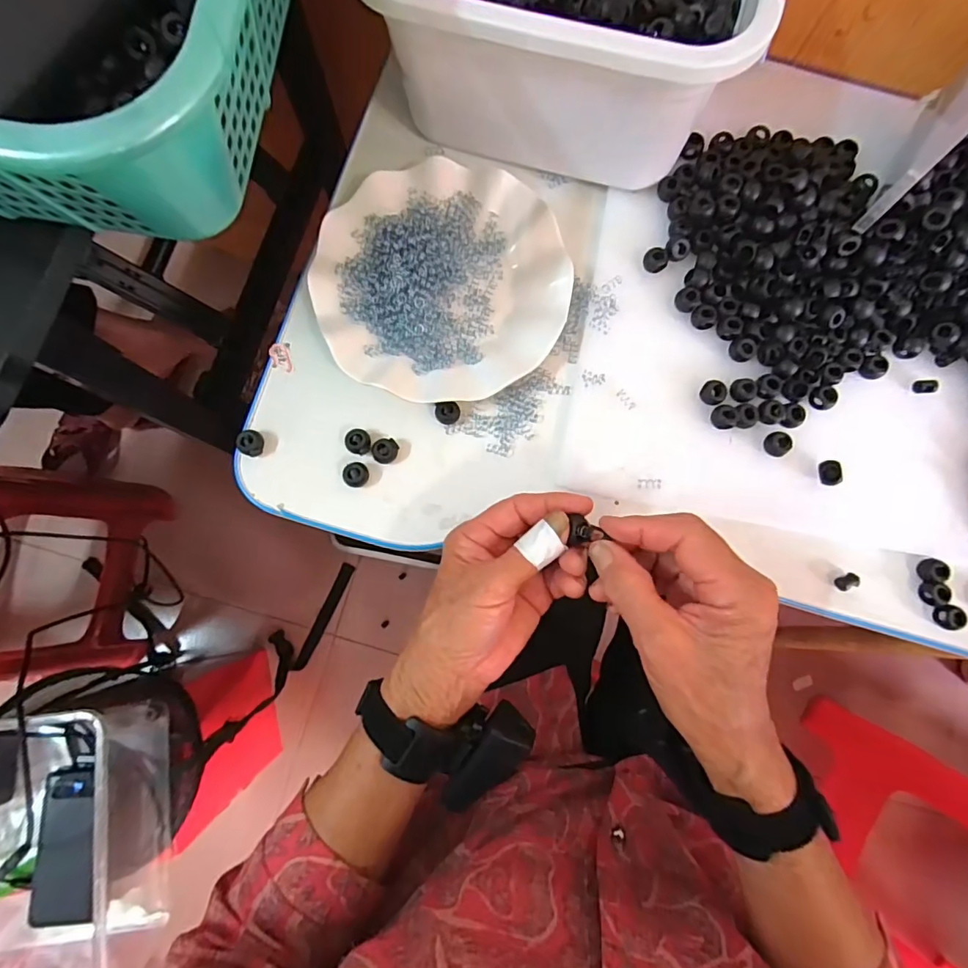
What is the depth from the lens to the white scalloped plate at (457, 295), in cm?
36.8
